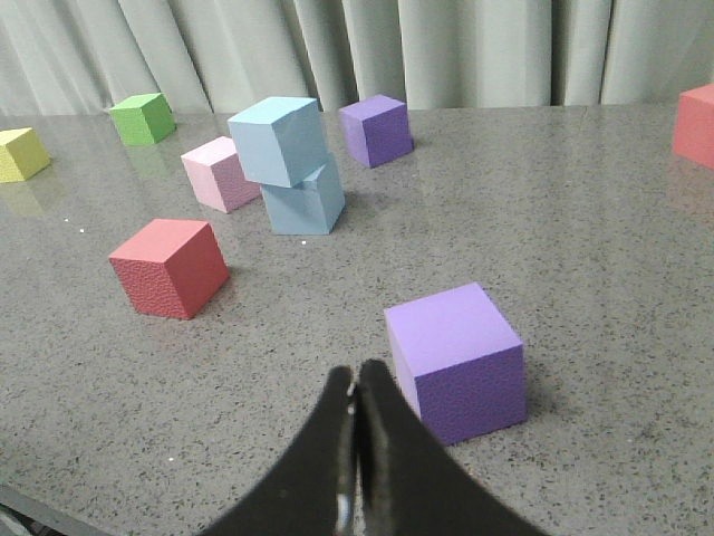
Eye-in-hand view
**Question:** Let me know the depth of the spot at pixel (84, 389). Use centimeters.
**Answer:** 41.6 cm from the camera.

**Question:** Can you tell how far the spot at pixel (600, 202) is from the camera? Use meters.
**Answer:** I'd say 0.497 m.

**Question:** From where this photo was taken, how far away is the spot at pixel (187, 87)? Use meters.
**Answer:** Looks like 0.933 m.

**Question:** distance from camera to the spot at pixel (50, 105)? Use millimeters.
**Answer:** Roughly 1132 mm.

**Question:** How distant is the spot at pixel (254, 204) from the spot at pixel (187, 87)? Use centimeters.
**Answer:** approx 41.8 cm

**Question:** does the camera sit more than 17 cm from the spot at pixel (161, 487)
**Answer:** Yep.

